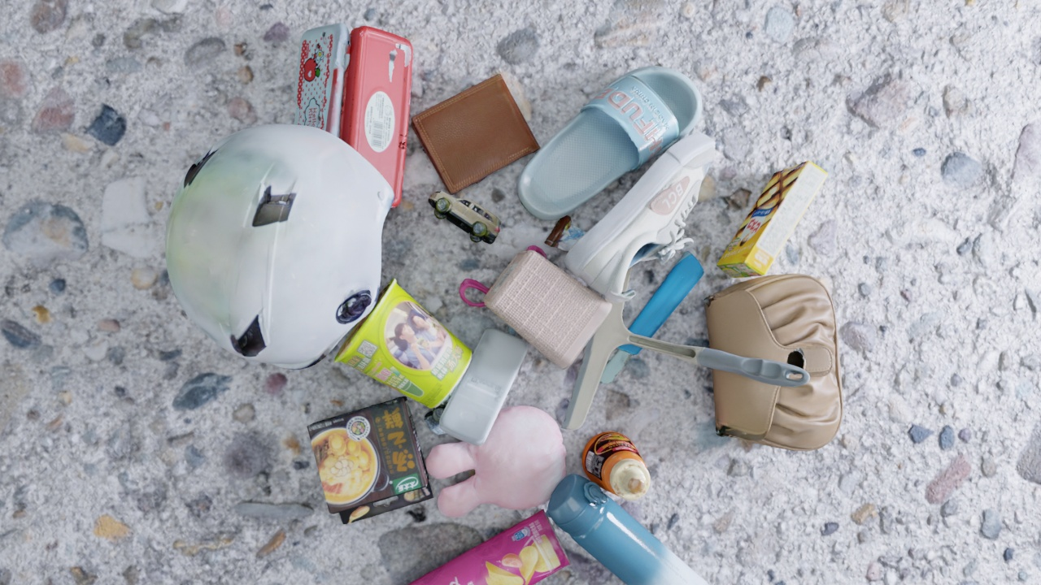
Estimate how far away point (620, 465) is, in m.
0.79
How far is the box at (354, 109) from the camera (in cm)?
85.4
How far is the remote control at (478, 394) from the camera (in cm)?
83.4
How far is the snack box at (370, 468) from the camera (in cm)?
85.1
